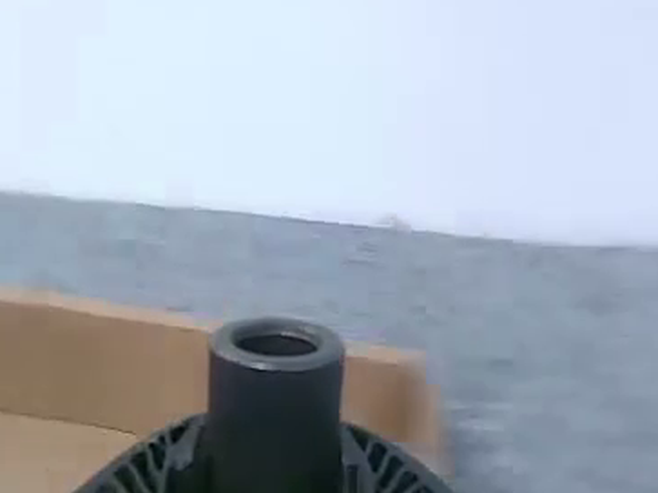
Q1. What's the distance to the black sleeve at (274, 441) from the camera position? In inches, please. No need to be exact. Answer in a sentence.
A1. The camera is 4 in from the black sleeve at (274, 441).

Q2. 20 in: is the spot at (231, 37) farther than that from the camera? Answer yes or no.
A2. No.

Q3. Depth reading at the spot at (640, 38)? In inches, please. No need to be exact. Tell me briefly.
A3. Approximately 12 in.

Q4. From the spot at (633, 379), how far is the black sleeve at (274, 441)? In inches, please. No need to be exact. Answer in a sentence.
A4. I'd say 8 in.

